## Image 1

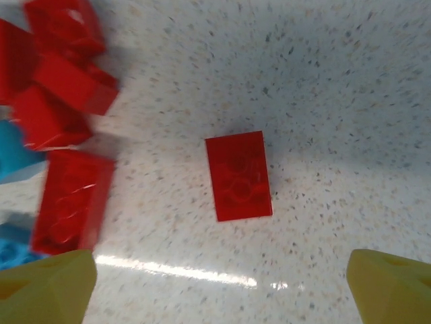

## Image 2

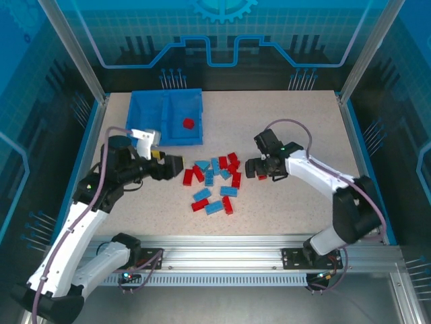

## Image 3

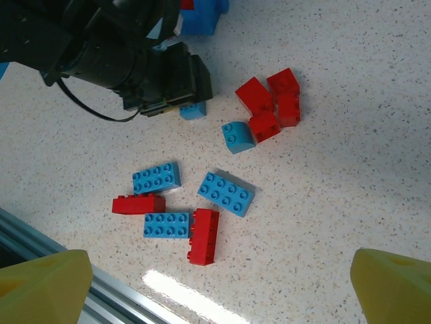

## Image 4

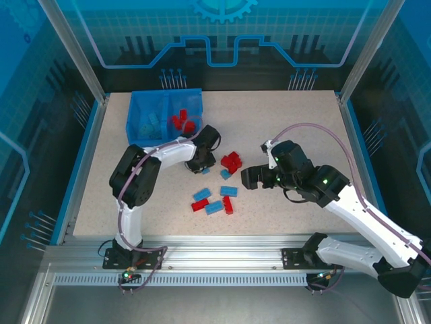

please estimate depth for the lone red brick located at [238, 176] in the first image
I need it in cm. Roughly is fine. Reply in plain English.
The camera is 15 cm from the lone red brick located at [238, 176] in the first image.

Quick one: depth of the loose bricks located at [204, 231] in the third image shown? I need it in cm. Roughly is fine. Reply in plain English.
I'd say 31 cm.

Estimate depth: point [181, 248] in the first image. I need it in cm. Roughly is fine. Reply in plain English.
Its depth is about 18 cm.

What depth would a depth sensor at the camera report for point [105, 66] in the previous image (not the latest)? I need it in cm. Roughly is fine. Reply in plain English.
Close to 22 cm.

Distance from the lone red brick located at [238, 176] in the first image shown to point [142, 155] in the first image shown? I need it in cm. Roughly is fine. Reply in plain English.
Estimated: 7 cm.

